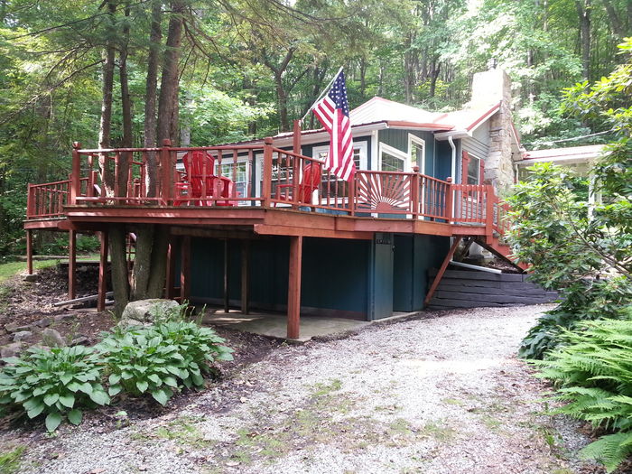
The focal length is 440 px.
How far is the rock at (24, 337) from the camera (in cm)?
646.5
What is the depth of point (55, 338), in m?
5.23
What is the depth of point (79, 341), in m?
5.89
